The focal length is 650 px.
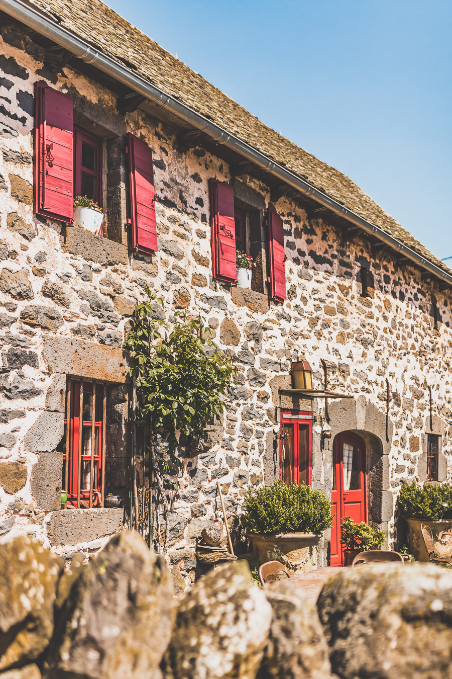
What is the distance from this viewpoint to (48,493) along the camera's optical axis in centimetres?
487

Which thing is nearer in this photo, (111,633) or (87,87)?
(111,633)

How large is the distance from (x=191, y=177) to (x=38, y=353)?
2.75 meters

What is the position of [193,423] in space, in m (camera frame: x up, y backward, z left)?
(-0.77, -6.03, 0.30)

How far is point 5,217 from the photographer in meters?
4.85

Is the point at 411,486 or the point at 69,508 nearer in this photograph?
the point at 69,508

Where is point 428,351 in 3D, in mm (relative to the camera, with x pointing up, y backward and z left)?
(-200, -11109, -3430)

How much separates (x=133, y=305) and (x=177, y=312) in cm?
56

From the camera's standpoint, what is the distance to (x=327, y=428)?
818 cm

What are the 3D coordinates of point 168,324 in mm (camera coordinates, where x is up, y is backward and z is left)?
(146, -6242, 548)

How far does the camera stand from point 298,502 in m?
6.95

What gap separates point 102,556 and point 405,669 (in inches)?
42.1

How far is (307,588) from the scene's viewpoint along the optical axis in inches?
170

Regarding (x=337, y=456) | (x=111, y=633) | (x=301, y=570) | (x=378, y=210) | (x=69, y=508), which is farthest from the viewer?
(x=378, y=210)

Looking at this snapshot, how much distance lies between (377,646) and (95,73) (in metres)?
5.09

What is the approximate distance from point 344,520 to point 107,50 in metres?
6.46

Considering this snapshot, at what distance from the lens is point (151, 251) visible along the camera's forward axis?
609 centimetres

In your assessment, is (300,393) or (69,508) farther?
(300,393)

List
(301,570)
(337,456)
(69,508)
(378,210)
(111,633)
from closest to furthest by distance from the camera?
(111,633) < (69,508) < (301,570) < (337,456) < (378,210)

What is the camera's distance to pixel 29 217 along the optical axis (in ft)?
16.5

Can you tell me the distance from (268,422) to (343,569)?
15.7 feet

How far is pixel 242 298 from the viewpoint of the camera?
284 inches

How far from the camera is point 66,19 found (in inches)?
230
